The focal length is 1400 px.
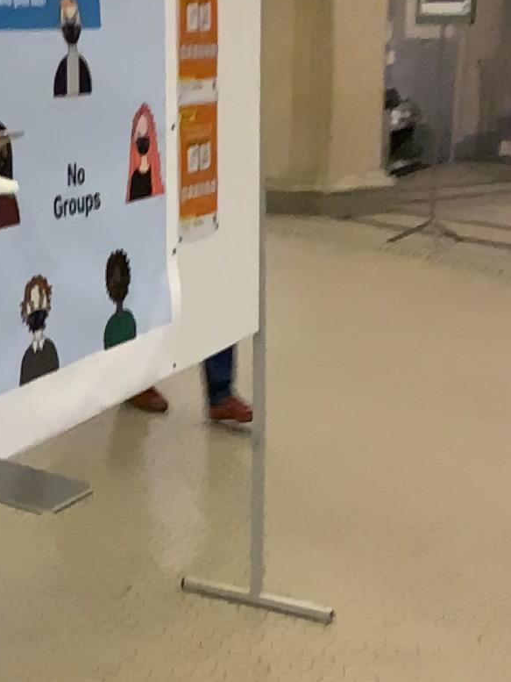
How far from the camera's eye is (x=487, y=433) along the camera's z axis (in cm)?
510

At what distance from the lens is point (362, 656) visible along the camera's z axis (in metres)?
3.38

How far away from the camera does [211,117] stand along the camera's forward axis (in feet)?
10.3

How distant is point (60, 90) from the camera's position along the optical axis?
8.29 feet

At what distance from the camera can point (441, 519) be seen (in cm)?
430

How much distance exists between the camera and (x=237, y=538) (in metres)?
4.08

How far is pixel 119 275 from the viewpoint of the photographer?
2.81m

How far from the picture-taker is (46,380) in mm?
2588
